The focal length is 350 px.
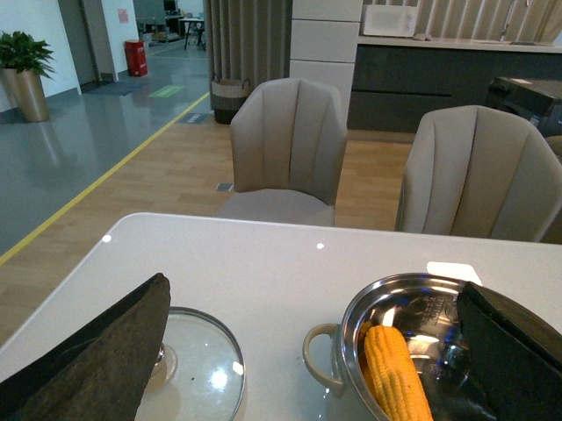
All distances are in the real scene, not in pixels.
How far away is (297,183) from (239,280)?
993mm

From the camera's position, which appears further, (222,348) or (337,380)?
(222,348)

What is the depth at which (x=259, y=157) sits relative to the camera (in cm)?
152.1

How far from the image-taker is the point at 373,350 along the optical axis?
384 millimetres

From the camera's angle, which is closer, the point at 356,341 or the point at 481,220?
the point at 356,341

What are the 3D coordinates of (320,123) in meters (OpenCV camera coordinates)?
(0.158, -0.370, 1.400)

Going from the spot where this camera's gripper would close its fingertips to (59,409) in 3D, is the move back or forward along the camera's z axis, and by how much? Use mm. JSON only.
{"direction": "back", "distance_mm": 43}

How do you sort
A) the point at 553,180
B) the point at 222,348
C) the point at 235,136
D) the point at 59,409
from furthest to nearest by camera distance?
the point at 235,136, the point at 553,180, the point at 222,348, the point at 59,409

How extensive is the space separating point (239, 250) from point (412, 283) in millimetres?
381

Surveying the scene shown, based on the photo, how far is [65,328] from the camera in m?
0.529

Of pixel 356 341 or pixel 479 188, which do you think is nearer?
pixel 356 341

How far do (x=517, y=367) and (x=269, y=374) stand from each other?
43.6cm

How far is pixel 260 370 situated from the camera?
0.473 metres

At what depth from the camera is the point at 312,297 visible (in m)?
0.605

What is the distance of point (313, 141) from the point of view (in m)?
1.453

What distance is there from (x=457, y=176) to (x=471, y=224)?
0.594ft

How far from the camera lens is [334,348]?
36.9cm

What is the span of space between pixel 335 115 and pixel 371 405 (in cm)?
118.0

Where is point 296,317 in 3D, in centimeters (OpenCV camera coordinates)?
(2.6, 16.4, 56.2)

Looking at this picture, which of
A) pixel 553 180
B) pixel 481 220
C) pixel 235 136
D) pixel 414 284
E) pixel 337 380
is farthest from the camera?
pixel 235 136

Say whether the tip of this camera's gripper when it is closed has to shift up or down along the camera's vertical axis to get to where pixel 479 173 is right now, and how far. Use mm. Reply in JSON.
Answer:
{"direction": "up", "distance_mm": 160}

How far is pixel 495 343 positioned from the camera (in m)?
0.084

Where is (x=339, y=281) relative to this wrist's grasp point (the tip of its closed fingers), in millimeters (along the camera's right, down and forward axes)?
(100, 99, 543)

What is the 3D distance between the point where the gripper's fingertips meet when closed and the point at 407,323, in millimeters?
378

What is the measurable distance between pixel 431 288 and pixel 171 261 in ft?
1.544

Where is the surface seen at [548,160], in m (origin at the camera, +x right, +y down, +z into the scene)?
(0.782, -0.163, 1.013)

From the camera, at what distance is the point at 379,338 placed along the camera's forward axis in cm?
39.2
